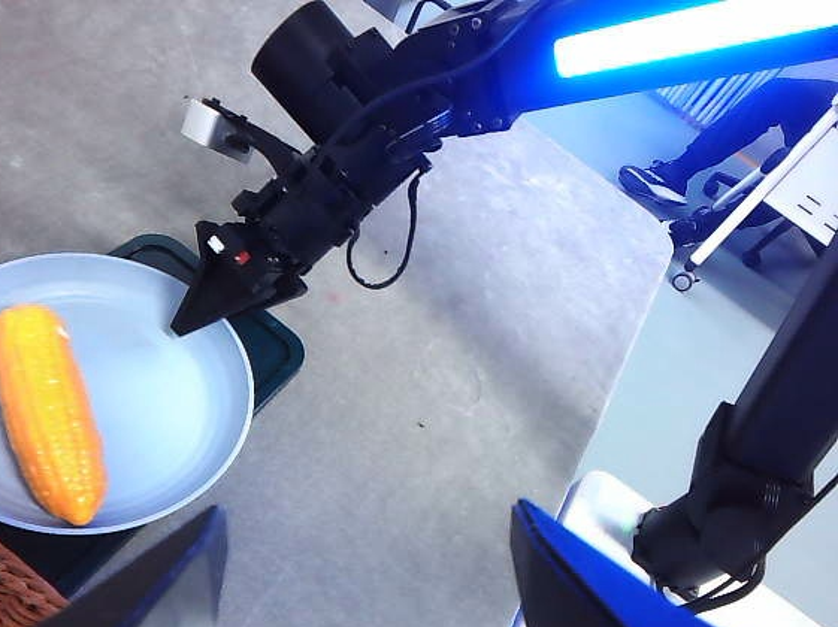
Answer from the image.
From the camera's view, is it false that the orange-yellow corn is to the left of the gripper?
no

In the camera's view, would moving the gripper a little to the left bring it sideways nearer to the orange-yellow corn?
yes

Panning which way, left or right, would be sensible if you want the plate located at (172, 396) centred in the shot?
left

